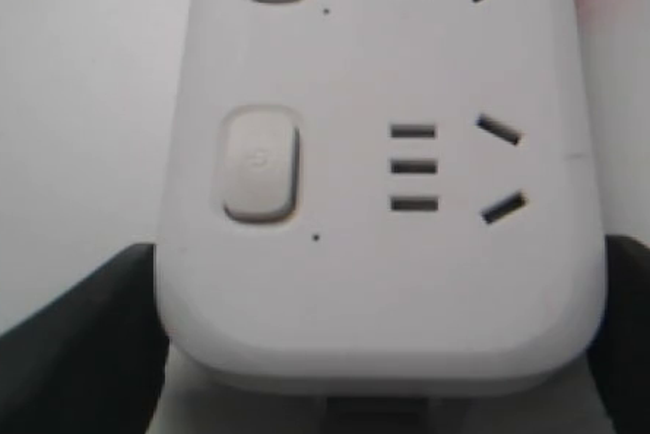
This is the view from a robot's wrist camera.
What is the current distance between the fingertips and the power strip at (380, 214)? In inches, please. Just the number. 1.0
